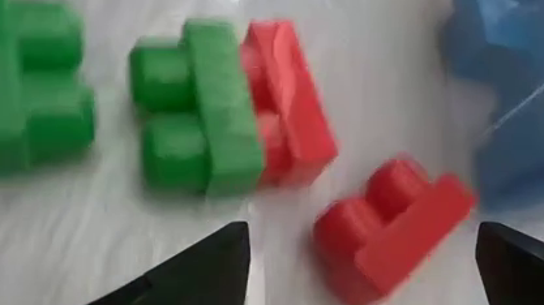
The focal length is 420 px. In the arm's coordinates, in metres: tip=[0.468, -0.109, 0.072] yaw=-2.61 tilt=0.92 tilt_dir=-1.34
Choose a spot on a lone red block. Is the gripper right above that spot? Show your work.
Lone red block: pixel (393, 228)
Going straight down, the gripper lands at: (284, 302)
Error right in the picture: about 0.030 m
Error up in the picture: about 0.022 m
Picture right, in the arm's axes = (cos(yaw), sin(yaw)) = (cos(-2.61), sin(-2.61)) = (-0.862, -0.507)
Picture up, in the arm's axes = (-sin(yaw), cos(yaw)) = (0.507, -0.862)
Move = error right * picture right + error up * picture up = 0.030 * (-0.862, -0.507) + 0.022 * (0.507, -0.862) = (-0.015, -0.034) m
Target = tip + move = (0.468, -0.109) + (-0.015, -0.034) = (0.453, -0.143) m
Length of the move = sqrt((-0.015)^2 + (-0.034)^2) = 0.037 m
Lined up (within 0.02 m)? 0.037 >= 0.02, so no
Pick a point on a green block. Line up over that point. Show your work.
Green block: pixel (4, 72)
Going straight down, the gripper lands at: (284, 302)
Error right in the picture: about -0.103 m
Error up in the picture: about 0.054 m
Picture right, in the arm's axes = (cos(yaw), sin(yaw)) = (cos(-2.61), sin(-2.61)) = (-0.862, -0.507)
Picture up, in the arm's axes = (-sin(yaw), cos(yaw)) = (0.507, -0.862)
Move = error right * picture right + error up * picture up = -0.103 * (-0.862, -0.507) + 0.054 * (0.507, -0.862) = (0.116, 0.006) m
Target = tip + move = (0.468, -0.109) + (0.116, 0.006) = (0.584, -0.103) m
Length of the move = sqrt(0.116^2 + 0.006^2) = 0.116 m
Lined up to begin with (within 0.02 m)? 0.116 >= 0.02, so no
